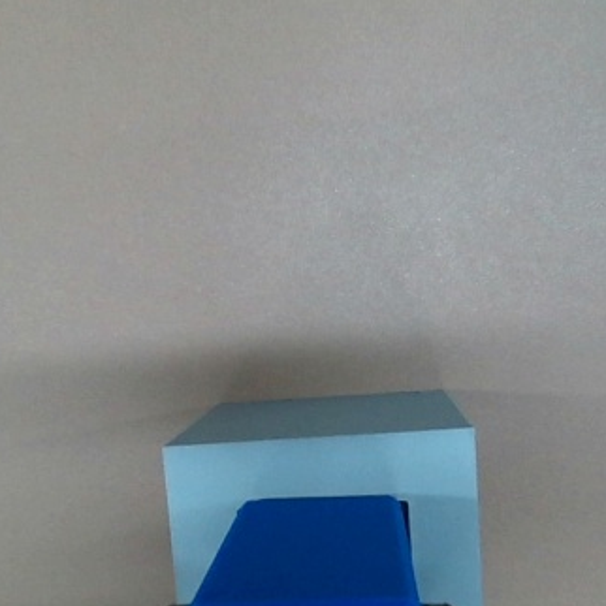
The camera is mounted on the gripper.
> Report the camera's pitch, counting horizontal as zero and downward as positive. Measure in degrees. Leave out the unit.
85
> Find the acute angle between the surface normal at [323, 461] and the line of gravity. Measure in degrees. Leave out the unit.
3
